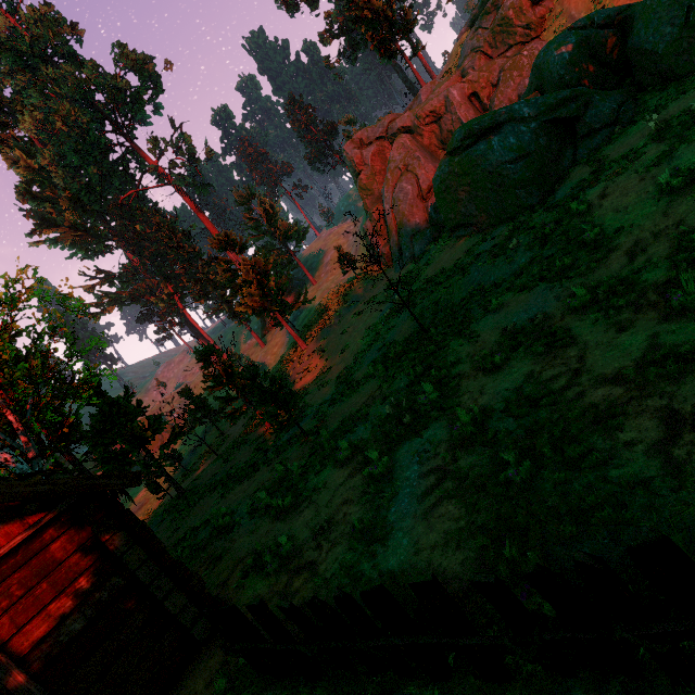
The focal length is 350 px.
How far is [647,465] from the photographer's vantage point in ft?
13.2

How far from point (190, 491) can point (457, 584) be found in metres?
18.6

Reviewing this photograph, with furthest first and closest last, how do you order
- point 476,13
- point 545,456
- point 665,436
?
point 476,13 > point 545,456 > point 665,436

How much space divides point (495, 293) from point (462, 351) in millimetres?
3508

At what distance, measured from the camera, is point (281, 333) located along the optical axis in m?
49.4

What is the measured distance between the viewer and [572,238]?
36.4ft

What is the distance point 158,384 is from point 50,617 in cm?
6564

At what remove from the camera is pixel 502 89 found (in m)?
24.3

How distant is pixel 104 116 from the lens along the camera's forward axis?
164 ft

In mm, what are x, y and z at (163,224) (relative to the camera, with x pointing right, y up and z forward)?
(-25508, 17080, 48156)

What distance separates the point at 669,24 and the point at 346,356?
20078 millimetres

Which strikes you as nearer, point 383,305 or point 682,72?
point 682,72

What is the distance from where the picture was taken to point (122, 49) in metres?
43.5

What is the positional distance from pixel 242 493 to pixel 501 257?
1349 centimetres

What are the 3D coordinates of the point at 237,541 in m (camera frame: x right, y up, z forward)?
(-3.07, -5.40, 9.68)

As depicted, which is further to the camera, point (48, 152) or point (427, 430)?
point (48, 152)

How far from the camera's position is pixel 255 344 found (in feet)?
197

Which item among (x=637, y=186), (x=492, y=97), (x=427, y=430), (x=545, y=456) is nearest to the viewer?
(x=545, y=456)

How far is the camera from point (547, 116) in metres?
15.9

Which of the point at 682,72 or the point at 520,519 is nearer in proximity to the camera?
the point at 520,519

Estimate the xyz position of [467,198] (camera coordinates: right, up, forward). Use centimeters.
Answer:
(656, 816, 1900)

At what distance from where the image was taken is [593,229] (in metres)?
10.4

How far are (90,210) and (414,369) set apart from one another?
211 ft
